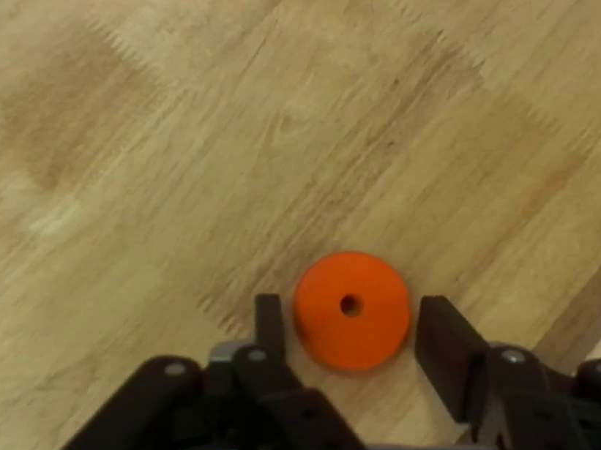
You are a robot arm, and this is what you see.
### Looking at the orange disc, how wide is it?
3.6 cm.

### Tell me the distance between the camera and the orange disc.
17.1 cm.

